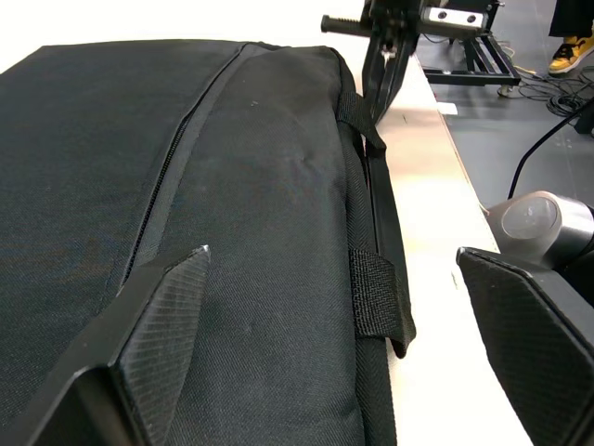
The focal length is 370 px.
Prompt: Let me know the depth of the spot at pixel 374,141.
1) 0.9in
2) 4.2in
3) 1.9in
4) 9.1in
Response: 4)

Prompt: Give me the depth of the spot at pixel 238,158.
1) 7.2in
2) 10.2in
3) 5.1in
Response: 1)

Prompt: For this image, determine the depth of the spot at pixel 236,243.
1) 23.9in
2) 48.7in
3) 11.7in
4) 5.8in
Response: 4)

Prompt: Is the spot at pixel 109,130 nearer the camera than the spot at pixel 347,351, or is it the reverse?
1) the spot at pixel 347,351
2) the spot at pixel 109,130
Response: 1)

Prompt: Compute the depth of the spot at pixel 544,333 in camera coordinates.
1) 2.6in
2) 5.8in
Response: 1)

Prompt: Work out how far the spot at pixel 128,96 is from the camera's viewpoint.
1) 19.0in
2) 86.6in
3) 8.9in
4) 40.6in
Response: 3)

